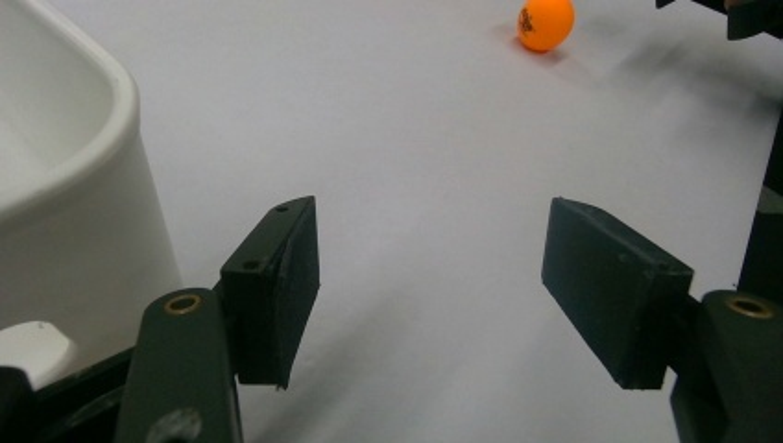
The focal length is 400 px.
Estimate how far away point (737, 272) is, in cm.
20.0
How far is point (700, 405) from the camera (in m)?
0.061
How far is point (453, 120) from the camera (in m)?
0.234
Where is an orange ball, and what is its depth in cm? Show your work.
Pixel: (545, 23)
Edge pixels: (517, 25), (571, 25)
Size in the image = 571 - 517 = 54 px
Real size: about 3.7 cm
Distance from the camera = focal length * real size / size in the image = 400 * 3.7 / 54 = 27.4 cm
